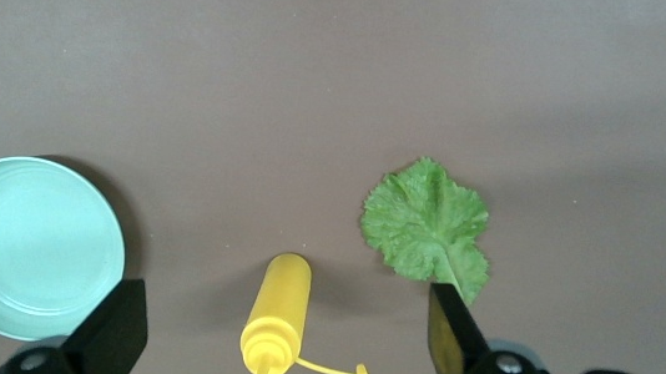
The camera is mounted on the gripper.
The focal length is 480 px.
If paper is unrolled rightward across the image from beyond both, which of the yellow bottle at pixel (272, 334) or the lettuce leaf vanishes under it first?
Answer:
the yellow bottle
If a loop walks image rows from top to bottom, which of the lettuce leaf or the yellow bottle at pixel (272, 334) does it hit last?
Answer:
the yellow bottle
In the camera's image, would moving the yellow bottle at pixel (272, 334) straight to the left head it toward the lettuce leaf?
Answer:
no
